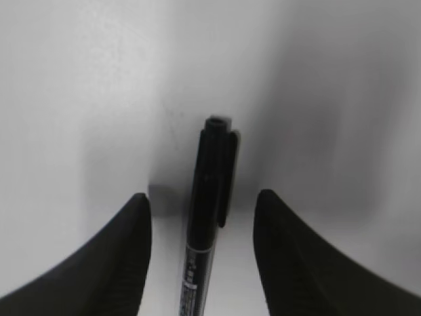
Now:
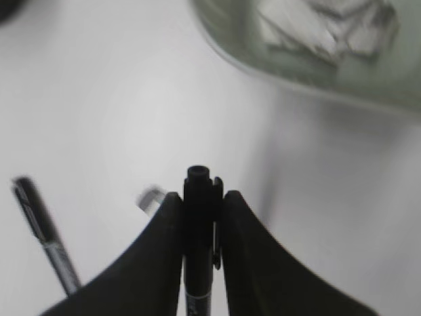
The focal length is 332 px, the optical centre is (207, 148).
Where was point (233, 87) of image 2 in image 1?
out of view
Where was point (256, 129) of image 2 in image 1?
out of view
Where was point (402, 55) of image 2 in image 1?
out of view
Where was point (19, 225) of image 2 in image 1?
out of view
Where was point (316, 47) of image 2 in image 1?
out of view
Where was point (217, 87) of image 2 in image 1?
out of view
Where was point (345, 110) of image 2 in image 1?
out of view
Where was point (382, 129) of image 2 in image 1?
out of view
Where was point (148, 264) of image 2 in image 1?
on the gripper
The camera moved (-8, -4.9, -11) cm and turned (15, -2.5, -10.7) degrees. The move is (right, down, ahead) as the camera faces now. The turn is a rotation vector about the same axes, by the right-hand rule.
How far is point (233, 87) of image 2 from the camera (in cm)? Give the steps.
In image 1: out of view, so can't triangulate
Depth ≈ 20.8 cm
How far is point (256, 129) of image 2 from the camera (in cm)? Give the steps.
In image 1: out of view, so can't triangulate
Depth ≈ 21.2 cm
